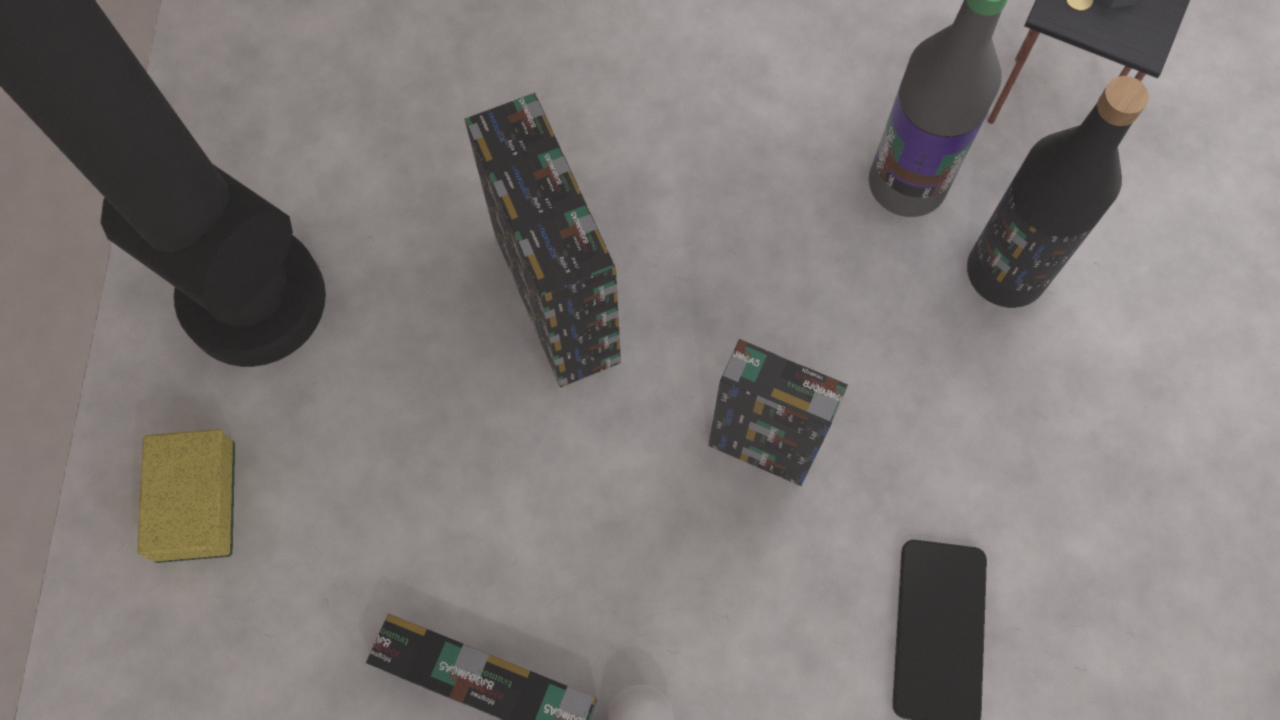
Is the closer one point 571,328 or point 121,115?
point 121,115

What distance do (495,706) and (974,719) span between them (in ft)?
1.269

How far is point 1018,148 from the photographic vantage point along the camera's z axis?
119.0cm

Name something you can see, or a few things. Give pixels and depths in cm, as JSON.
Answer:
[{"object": "phone", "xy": [940, 632], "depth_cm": 102.8}]

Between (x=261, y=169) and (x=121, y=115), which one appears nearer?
(x=121, y=115)

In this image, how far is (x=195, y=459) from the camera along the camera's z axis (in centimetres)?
104.8

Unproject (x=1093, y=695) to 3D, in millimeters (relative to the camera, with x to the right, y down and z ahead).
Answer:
(373, 276, 1018)

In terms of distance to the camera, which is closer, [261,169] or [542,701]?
[542,701]

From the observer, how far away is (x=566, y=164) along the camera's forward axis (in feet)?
3.107

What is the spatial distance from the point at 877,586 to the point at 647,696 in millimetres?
221

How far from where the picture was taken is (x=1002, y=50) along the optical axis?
1.228 metres

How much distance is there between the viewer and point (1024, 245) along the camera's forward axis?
1.025 metres

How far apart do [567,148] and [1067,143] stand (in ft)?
1.549

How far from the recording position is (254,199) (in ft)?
3.172

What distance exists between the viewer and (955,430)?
3.593 feet

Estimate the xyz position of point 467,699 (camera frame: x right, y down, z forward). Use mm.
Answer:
(-137, 269, 982)

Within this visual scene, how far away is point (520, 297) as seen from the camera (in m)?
1.140

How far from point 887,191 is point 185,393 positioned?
2.174ft
